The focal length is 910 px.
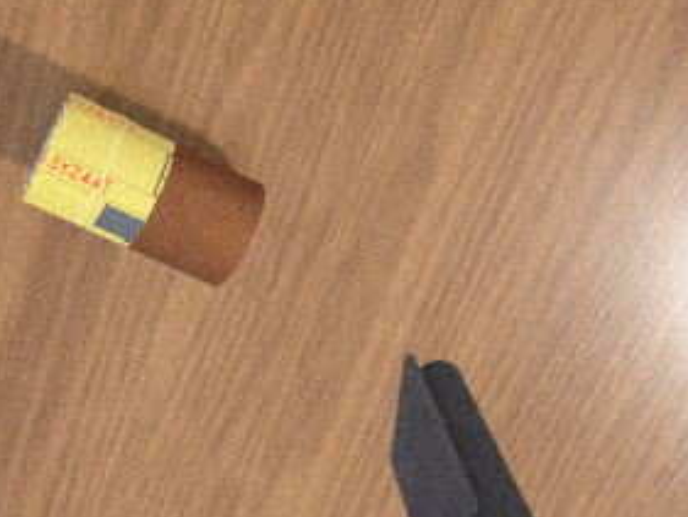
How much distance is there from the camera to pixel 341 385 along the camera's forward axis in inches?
12.33

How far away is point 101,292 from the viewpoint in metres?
0.282

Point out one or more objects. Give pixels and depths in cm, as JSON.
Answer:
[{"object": "battery", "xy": [145, 192], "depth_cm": 23.6}]

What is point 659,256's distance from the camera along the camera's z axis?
31.1 cm

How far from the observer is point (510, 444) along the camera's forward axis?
1.102 ft
